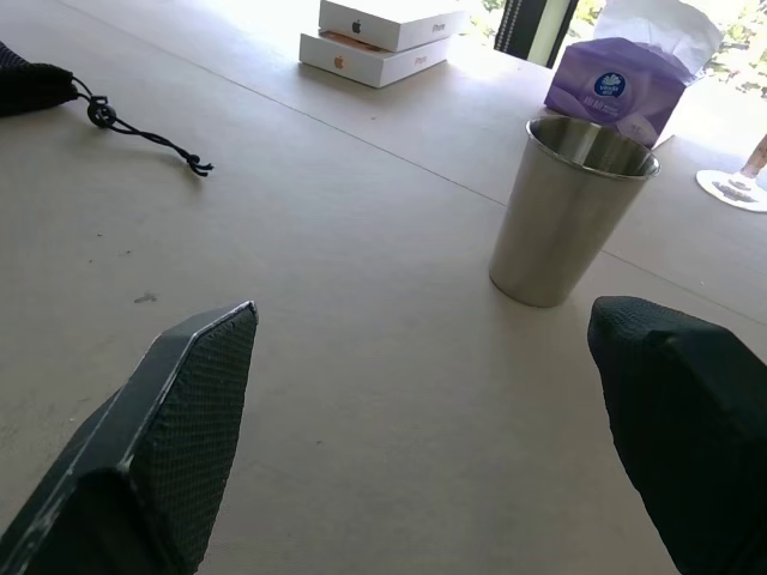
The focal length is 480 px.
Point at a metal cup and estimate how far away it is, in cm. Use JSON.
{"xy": [581, 174], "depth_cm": 20.0}
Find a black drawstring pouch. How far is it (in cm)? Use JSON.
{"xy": [30, 86], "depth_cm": 28.8}
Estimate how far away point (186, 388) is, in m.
0.067
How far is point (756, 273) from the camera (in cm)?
29.6
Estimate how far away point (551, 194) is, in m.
0.212
